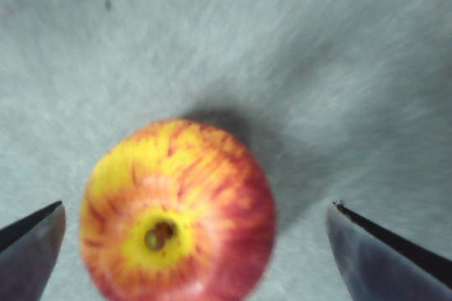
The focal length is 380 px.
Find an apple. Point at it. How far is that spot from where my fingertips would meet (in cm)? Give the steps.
Where the fingertips would meet: at (200, 211), depth ≈ 13.4 cm
Apple: at (178, 214), depth ≈ 12.7 cm
Forward = object depth − fingertip depth = 12.7 − 13.4 = -0.7 cm
Right of the fingertips ≈ -0.7 cm
Down from the fingertips ≈ 0.0 cm
Distance = √(forward² + right² + down²) = √((-0.7)² + (-0.7)² + 0.0²) = 1.0 cm
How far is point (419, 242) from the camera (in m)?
0.181
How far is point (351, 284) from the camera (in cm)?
11.8
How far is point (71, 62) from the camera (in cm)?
18.6
